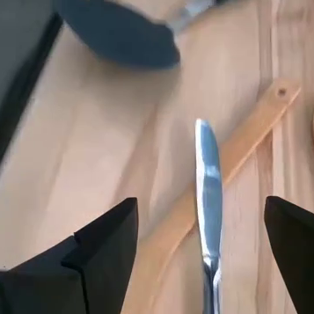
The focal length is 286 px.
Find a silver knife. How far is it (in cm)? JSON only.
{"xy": [207, 189], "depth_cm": 21.2}
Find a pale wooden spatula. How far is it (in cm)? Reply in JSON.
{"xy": [183, 219], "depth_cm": 21.1}
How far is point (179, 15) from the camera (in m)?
0.302
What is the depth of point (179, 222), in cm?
21.0
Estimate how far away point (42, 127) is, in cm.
25.9
